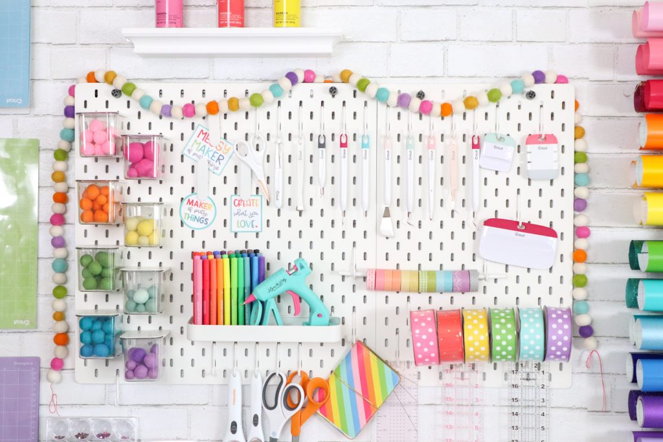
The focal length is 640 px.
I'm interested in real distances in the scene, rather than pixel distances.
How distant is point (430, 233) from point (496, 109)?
1.14ft

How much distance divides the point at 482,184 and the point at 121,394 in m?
1.05

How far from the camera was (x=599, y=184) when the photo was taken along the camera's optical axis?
158 centimetres

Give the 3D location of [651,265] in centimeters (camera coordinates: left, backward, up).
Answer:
(-74, -148, -10)

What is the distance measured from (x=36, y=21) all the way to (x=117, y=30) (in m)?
0.21

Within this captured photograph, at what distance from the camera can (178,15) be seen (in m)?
1.53

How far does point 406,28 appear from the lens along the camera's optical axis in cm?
160

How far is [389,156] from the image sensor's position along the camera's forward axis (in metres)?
1.57

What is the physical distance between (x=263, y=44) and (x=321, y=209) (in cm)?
42

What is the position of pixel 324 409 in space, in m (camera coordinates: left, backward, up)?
(0.02, -1.58, -0.47)

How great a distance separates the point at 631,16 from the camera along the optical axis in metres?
1.58

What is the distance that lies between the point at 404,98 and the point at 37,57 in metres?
0.94

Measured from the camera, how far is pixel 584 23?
158 centimetres

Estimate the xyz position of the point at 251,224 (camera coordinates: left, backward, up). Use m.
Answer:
(0.20, -1.60, -0.01)

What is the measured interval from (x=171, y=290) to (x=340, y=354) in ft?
1.48

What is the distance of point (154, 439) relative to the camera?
1630 mm

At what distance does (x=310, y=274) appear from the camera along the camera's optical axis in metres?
1.58

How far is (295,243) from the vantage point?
159 cm
